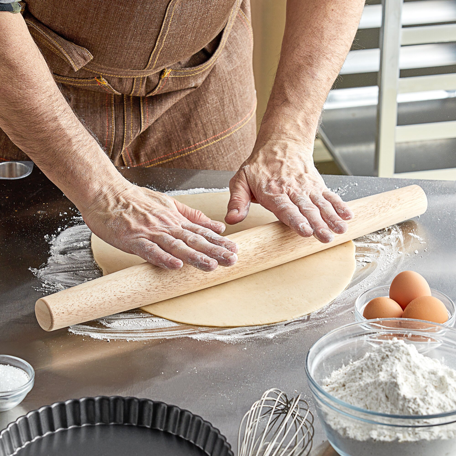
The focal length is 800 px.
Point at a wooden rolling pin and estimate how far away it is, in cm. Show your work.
Pixel: (248, 261)
Edges: (37, 319), (426, 198)
Span in the image = √((426 - 37)² + (319 - 198)²) = 407 px
Actual span ≈ 53.5 cm
Depth = focal length · actual span / span in the image = 800 · 53.5 / 407 = 105.2 cm
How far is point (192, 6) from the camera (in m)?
1.259
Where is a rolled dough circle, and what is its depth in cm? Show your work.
Pixel: (252, 288)
Edges: (102, 270), (348, 283)
Span in the image = √((348 - 102)² + (283 - 270)²) = 246 px
Actual span ≈ 33.1 cm
Depth = focal length · actual span / span in the image = 800 · 33.1 / 246 = 107.6 cm
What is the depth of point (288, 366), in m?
0.930
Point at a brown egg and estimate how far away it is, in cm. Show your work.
Pixel: (426, 309)
Edges: (405, 307), (447, 312)
Span in the image = √((447 - 405)² + (312 - 307)²) = 42 px
Actual span ≈ 4.8 cm
Depth = focal length · actual span / span in the image = 800 · 4.8 / 42 = 91.4 cm
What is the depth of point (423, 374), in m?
0.770
